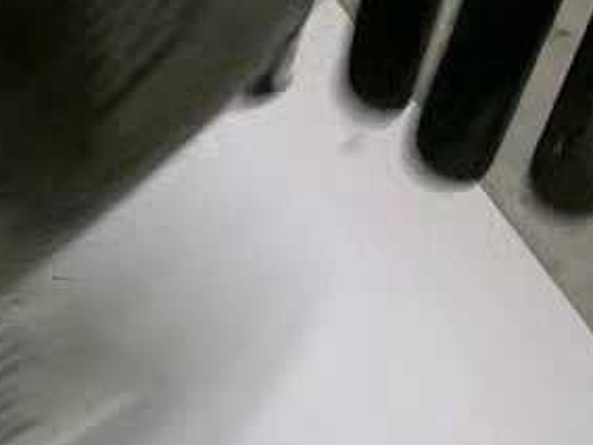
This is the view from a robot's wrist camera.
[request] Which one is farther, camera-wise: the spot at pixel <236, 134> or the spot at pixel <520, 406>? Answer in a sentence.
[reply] I think the spot at pixel <520, 406>.
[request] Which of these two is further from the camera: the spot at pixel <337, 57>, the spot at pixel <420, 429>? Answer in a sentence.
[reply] It would be the spot at pixel <337, 57>.
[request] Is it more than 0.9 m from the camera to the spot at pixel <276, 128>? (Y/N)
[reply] N
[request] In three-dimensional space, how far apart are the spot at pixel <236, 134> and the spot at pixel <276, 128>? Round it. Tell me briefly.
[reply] Roughly 0.04 m.
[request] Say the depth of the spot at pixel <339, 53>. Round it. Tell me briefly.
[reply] Close to 0.54 m.
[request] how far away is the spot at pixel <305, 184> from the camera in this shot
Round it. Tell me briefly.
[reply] Around 0.41 m.
